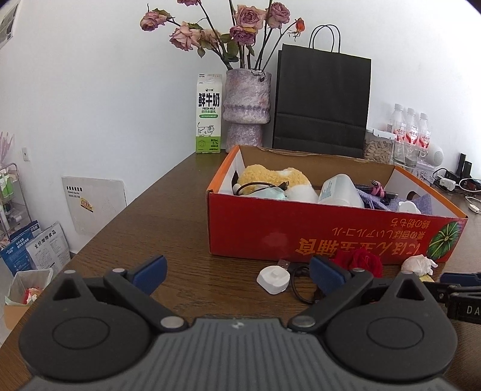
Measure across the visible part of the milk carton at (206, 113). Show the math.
Physical span ≈ 7.0 cm
Edge pixels: (196, 113), (221, 113)
Apparent span = 221 − 196 = 25 px
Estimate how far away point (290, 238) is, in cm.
20.7
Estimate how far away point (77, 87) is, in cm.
68.3
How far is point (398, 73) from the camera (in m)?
0.522
